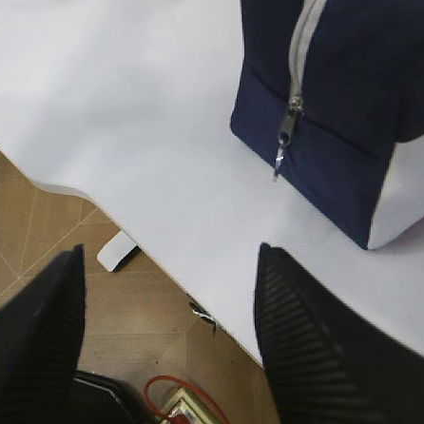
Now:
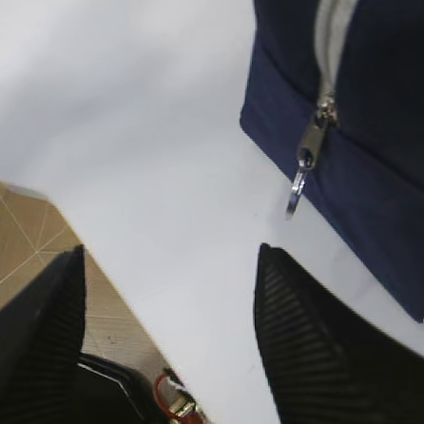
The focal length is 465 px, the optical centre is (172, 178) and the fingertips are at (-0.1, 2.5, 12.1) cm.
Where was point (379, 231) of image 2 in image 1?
[335, 183]
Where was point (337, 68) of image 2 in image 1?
[302, 76]
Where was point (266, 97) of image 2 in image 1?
[251, 102]
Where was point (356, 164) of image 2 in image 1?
[317, 138]
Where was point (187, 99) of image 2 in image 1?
[186, 113]
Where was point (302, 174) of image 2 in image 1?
[282, 150]
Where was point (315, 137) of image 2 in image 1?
[289, 123]
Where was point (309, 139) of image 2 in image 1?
[285, 125]
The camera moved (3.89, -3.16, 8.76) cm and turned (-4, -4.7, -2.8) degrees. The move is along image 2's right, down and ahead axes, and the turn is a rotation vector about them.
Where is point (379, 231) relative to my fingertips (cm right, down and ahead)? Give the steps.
Same point in image 1: (335, 183)
Lens distortion: small
Without the rotation = (335, 183) rotated by (4, 4.7, 2.8) degrees = (380, 159)
Parallax in y = 159 − 231 = -72 px
Pixels from centre = 159 − 178 = -19 px
Depth = (focal length × move down − pixels from centre × move ahead) ÷ parallax = (465 × (-3.16) − (-19) × 8.76) ÷ (-72) = (-1469.4 − (-166.44)) ÷ (-72) = -1302.96 ÷ (-72) = 18.1 cm
Right of the camera = (x − centre x) × depth ÷ focal length = (379 − 172) × 18.1 ÷ 465 = 8.1 cm
Down from the camera = (y − centre y) × depth ÷ focal length = (231 − 178) × 18.1 ÷ 465 = 2.1 cm
Offset = (right, down, depth) − fingertips = (8.1, 2.1, 18.1) − (-0.1, 2.5, 12.1) = (8.2, -0.4, 6.0) cm
Between the fingers? no
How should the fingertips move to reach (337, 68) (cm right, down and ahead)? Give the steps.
Same point in image 1: (302, 76)
Lens distortion: small
Without the rotation = (302, 76) rotated by (4, 4.7, 2.8) degrees = (353, 46)
Parallax in y = 46 − 68 = -22 px
Pixels from centre = 46 − 178 = -132 px
Depth = (focal length × move down − pixels from centre × move ahead) ÷ parallax = (465 × (-3.16) − (-132) × 8.76) ÷ (-22) = (-1469.4 − (-1156.32)) ÷ (-22) = -313.08 ÷ (-22) = 14.2 cm
Right of the camera = (x − centre x) × depth ÷ focal length = (337 − 172) × 14.2 ÷ 465 = 5.0 cm
Down from the camera = (y − centre y) × depth ÷ focal length = (68 − 178) × 14.2 ÷ 465 = -3.4 cm
Offset = (right, down, depth) − fingertips = (5.0, -3.4, 14.2) − (-0.1, 2.5, 12.1) = (5.1, -5.9, 2.1) cm
Between the fingers? no
